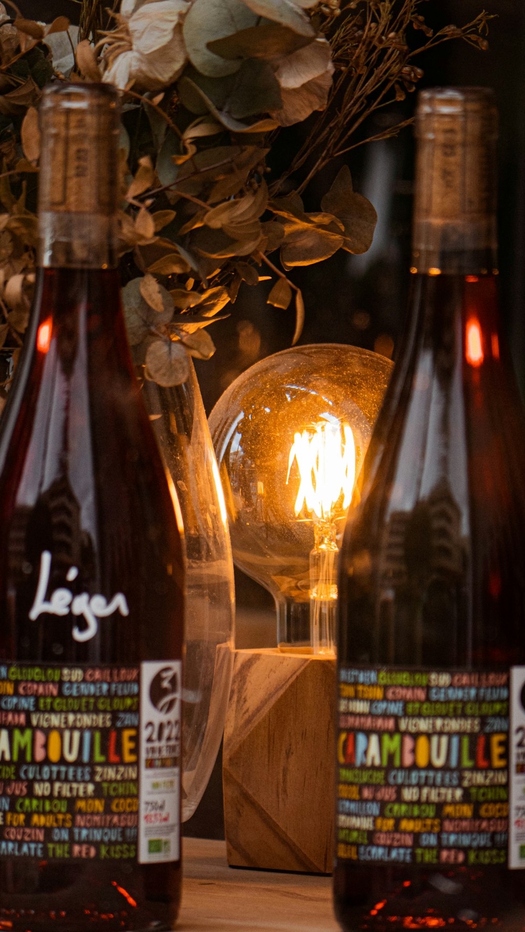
Okay, and how long is the bulb glass envelope located at column 294, row 461? Report lengths in mm. Roughly is fine. Just the number.
135

Looking at this picture, how long is the wooden block located at column 281, row 762? Report lengths in mm. Roughly is fine. Just the number.
91

Which of these is closer to the viewer: the wooden block located at column 281, row 762 or the colorful wine label located at column 425, row 767?
colorful wine label

